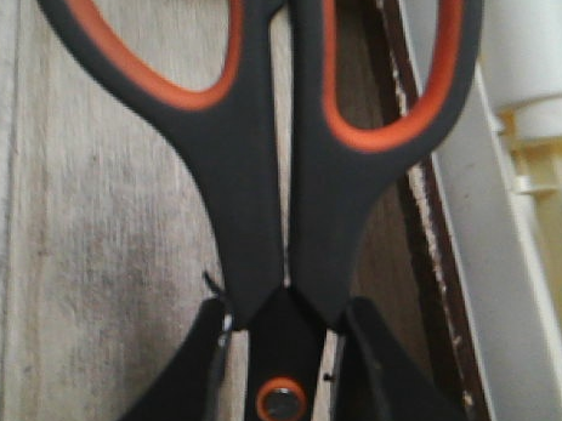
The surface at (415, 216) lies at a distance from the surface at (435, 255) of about 0.016 metres.
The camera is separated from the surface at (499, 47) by 0.188 metres.
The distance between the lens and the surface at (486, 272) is 0.189 metres.
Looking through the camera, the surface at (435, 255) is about 0.204 metres away.
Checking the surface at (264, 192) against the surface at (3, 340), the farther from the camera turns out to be the surface at (3, 340).
